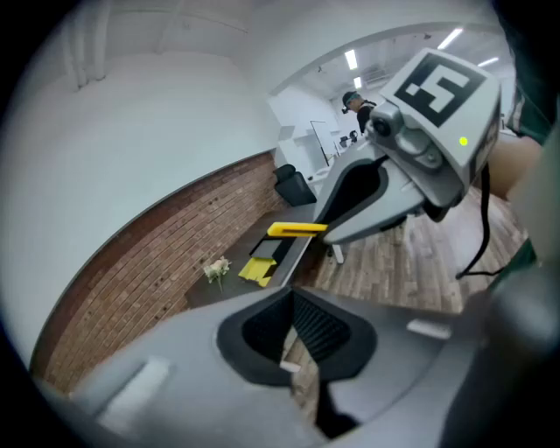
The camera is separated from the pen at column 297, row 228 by 13 centimeters.
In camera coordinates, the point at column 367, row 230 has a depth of 10 centimeters.
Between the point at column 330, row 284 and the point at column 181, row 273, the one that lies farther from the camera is the point at column 330, row 284.
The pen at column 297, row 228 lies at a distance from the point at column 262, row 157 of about 176 centimeters.
